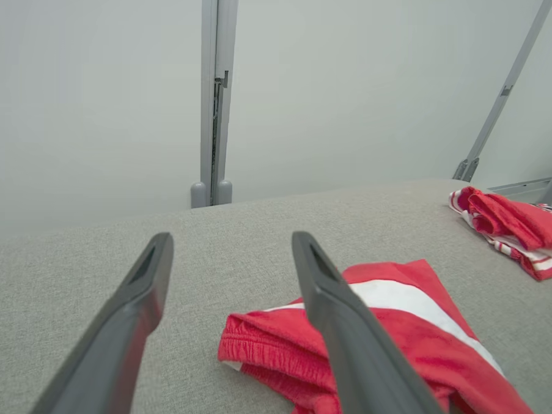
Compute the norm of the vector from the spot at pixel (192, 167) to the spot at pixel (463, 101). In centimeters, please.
87.9 cm
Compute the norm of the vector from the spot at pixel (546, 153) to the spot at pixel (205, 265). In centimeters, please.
169.5 cm
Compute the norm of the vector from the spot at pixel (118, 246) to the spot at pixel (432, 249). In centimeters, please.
39.7 cm
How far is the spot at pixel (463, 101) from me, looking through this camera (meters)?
1.017 m
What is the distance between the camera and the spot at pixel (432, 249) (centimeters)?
41.2 cm
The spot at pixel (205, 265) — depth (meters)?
0.314 m
